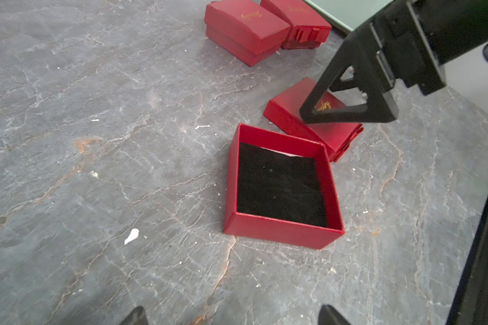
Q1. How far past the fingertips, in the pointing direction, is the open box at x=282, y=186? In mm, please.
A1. Measured along the approach axis, the fingertips are short of the open box at x=282, y=186 by 116mm.

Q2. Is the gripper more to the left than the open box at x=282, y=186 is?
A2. Yep.

